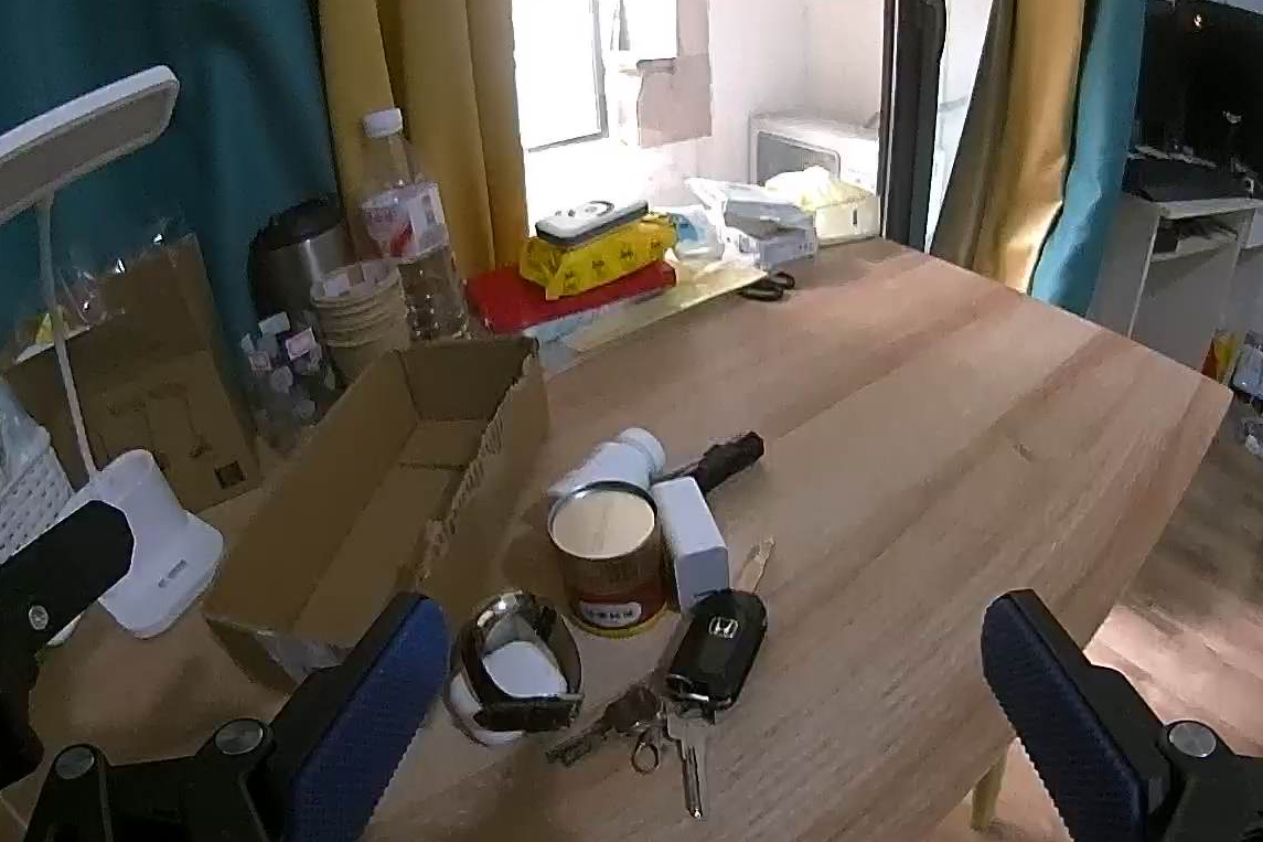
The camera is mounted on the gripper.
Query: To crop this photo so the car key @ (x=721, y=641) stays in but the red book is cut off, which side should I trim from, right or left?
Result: left
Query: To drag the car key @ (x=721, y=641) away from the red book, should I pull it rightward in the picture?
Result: yes
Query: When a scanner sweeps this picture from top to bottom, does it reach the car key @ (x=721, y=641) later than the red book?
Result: yes
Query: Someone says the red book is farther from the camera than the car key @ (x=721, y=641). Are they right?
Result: yes
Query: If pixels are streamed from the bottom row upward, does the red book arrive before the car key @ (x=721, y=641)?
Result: no
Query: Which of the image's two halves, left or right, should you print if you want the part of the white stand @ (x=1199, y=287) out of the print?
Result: left
